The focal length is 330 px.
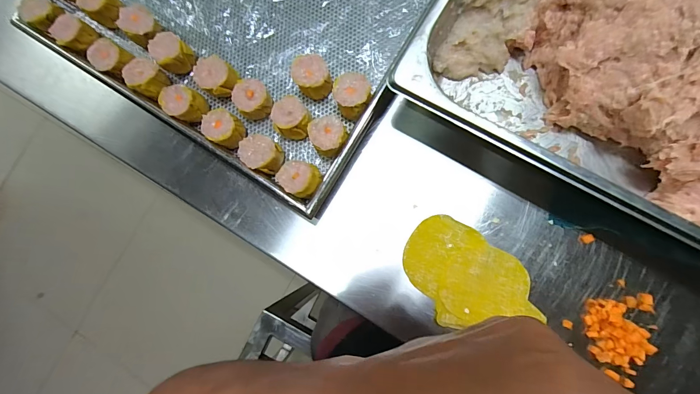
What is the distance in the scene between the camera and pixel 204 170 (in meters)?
0.37

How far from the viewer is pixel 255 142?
0.32m

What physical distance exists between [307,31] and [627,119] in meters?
0.31

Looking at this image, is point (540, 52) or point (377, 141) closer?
point (540, 52)

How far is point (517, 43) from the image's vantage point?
317mm

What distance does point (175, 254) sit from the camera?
5.912 ft

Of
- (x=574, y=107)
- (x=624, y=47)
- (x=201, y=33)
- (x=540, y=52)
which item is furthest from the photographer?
(x=201, y=33)

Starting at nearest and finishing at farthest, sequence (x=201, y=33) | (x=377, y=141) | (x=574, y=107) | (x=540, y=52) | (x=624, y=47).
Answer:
(x=624, y=47), (x=574, y=107), (x=540, y=52), (x=201, y=33), (x=377, y=141)

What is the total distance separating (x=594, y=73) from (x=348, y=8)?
244 millimetres

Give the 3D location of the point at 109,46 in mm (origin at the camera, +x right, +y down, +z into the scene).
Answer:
(-262, -164, 362)

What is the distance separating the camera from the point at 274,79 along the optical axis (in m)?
0.36

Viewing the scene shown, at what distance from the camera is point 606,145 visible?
0.32m

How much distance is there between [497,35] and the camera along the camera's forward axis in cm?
32.2

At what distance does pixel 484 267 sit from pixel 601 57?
0.20m

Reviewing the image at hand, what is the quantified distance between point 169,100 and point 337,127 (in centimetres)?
17.7

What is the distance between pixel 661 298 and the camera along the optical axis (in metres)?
0.30

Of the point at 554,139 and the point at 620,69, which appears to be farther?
the point at 554,139

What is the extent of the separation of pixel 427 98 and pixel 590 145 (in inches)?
6.84

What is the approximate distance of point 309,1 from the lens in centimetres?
37.0

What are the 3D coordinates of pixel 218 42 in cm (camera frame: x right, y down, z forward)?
(-14.8, -17.3, 37.3)

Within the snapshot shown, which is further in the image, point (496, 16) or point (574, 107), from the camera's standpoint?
point (496, 16)

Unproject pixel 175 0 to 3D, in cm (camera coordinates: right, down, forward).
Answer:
(-20.1, -22.7, 38.4)

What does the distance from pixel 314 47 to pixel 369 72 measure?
6.9 centimetres
